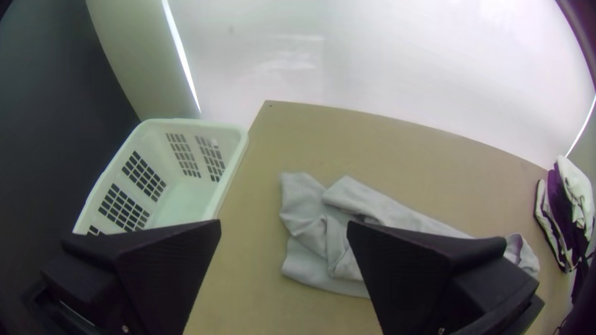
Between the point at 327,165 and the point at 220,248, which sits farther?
the point at 327,165

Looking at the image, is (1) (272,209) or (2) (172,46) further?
(2) (172,46)

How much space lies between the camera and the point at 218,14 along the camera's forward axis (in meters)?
0.497

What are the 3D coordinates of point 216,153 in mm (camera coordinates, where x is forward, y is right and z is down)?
(583, -186, -51)

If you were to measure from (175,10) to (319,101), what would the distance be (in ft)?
1.961

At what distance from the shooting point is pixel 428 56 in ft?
1.372

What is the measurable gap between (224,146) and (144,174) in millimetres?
320

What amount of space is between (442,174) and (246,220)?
1.429 feet

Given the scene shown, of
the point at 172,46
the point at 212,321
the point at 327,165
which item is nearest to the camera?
the point at 212,321

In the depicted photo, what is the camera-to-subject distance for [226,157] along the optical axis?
1.889ft

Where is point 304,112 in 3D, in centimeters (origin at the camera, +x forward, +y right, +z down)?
(53.5, 5.5, -15.2)

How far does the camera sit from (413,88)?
20.21 inches

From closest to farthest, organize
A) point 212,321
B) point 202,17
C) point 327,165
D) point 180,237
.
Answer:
point 180,237 → point 212,321 → point 327,165 → point 202,17

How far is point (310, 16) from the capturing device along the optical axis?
45.1cm

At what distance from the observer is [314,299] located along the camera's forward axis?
283 mm

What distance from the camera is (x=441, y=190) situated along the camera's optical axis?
0.367 metres

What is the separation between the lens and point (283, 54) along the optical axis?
1.868 feet

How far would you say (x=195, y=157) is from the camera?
0.633m

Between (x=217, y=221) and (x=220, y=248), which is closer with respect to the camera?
(x=217, y=221)

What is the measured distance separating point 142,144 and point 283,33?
1.800ft

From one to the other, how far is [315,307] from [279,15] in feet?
2.171

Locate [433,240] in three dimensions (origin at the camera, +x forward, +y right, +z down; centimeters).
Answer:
(5.6, 5.0, 2.3)

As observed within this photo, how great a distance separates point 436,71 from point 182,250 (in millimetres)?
677
